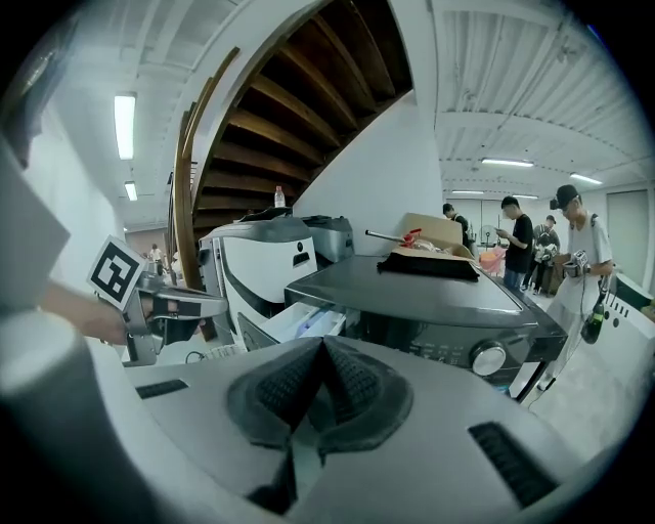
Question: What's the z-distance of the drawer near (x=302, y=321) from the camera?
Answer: Approximately 35.8cm.

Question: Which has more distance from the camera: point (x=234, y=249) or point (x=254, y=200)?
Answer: Point (x=254, y=200).

